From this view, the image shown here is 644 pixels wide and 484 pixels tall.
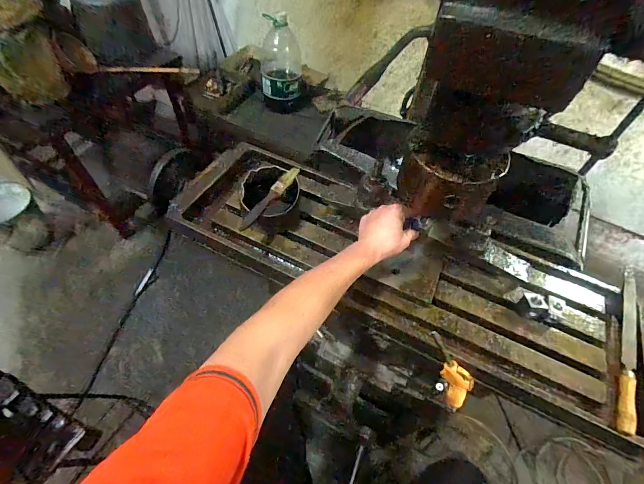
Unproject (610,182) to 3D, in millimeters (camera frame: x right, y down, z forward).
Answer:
(1244, -257, 1391)

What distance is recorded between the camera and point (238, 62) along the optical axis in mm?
1586

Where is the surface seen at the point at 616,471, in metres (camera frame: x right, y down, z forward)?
(1.092, 0.850, 1.197)

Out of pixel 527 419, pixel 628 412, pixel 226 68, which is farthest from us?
pixel 226 68

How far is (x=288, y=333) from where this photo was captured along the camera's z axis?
32.8 centimetres

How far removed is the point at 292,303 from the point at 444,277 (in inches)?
11.28

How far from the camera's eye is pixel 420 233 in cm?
53.4

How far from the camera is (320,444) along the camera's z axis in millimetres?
584

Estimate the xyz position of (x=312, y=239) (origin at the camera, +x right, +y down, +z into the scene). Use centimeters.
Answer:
(-1.8, -0.5, 59.1)

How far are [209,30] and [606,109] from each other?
2.056m

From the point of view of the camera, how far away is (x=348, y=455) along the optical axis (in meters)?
0.578

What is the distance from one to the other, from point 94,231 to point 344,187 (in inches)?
16.37

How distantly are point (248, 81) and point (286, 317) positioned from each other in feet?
5.260

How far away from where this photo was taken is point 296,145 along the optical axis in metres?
1.585

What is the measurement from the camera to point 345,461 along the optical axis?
1.886ft

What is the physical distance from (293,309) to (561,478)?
1397mm

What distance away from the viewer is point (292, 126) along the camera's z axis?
1.544m

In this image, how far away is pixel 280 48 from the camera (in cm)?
133.7

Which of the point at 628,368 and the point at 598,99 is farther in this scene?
the point at 598,99

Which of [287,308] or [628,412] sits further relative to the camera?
[628,412]

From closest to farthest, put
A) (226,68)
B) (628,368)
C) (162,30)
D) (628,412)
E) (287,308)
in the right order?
(287,308)
(628,412)
(628,368)
(226,68)
(162,30)

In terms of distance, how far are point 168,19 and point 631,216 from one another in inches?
98.97

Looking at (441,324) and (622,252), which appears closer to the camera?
(441,324)
